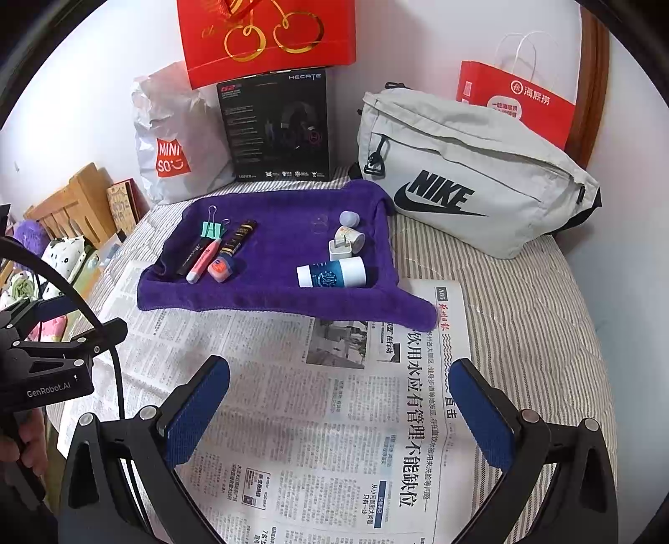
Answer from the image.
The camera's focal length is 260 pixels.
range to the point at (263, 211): 41 centimetres.
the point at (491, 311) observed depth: 28 centimetres.
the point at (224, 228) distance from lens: 39 centimetres.
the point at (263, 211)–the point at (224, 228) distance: 7 centimetres.
